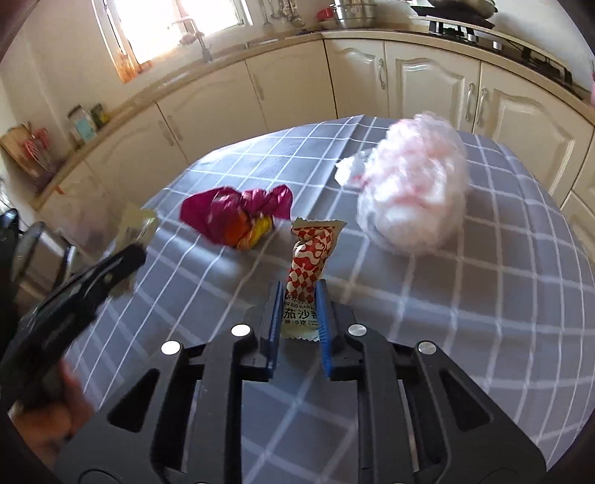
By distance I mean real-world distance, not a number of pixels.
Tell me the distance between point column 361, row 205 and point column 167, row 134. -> approx 100.9 centimetres
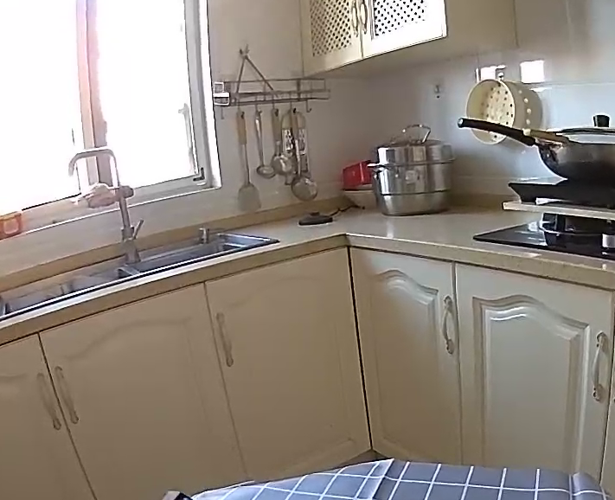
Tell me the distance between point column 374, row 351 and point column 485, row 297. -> approx 48.4 centimetres
